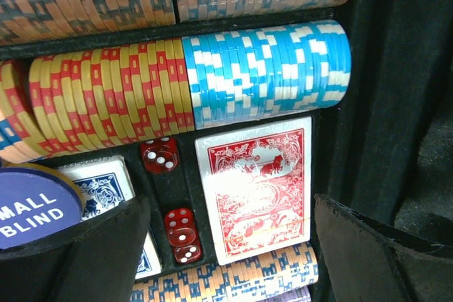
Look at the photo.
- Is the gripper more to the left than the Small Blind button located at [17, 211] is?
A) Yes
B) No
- B
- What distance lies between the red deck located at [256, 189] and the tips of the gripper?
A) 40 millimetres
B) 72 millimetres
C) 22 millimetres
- C
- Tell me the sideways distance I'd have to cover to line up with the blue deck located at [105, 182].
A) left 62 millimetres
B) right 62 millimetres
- A
